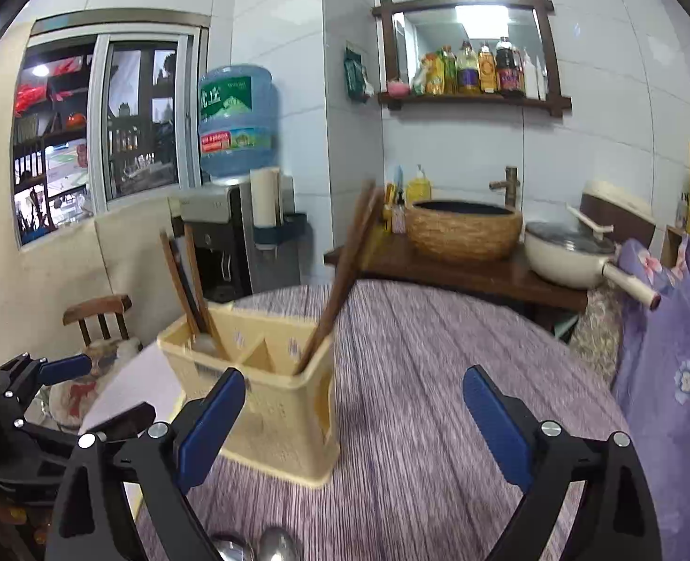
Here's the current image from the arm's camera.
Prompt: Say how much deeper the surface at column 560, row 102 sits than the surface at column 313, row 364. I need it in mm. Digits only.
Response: 476

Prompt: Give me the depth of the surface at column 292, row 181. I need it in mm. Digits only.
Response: 966

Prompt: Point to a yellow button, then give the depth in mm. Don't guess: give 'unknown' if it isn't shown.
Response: unknown

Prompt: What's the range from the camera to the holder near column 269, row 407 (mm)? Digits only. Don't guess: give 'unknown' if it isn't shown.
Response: 181

